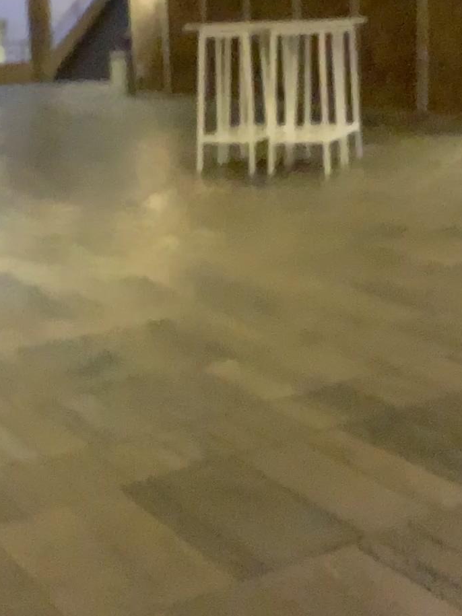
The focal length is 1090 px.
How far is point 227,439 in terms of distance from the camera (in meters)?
3.22

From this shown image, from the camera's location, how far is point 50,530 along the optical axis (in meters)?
2.68

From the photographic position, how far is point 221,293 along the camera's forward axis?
15.7 feet

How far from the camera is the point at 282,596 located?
2.36 meters

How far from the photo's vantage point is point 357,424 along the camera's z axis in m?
3.30

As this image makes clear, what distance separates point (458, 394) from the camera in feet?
11.5

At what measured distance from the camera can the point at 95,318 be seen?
4505mm

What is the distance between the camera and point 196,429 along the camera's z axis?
130 inches
